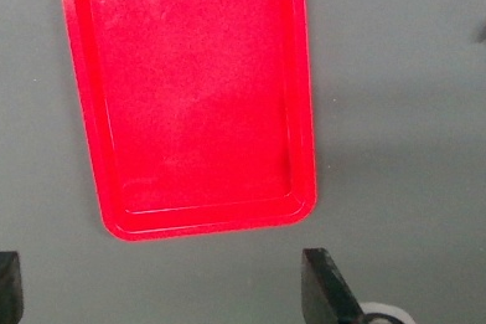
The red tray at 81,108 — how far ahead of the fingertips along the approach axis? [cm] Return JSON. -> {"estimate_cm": 39.8}
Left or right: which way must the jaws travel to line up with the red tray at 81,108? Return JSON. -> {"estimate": "left"}
